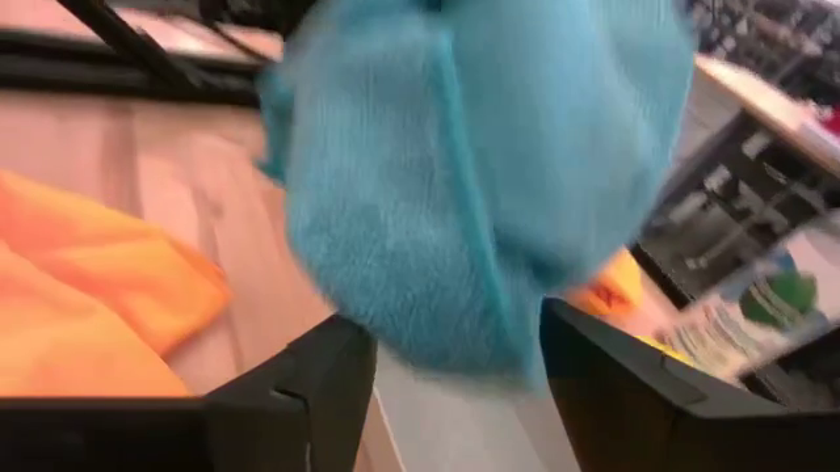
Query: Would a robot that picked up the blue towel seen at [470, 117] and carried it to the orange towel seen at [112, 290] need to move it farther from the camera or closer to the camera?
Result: farther
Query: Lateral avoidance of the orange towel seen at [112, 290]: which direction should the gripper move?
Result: right
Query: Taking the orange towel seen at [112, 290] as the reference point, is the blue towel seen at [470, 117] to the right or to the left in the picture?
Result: right
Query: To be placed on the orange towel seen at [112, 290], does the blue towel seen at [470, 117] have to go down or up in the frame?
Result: down
